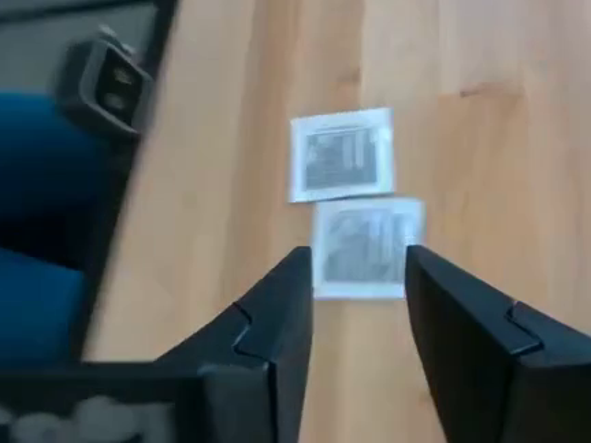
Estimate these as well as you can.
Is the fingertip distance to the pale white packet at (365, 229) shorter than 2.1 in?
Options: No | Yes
No
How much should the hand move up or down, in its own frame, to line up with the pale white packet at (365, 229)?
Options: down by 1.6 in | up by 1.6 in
down by 1.6 in
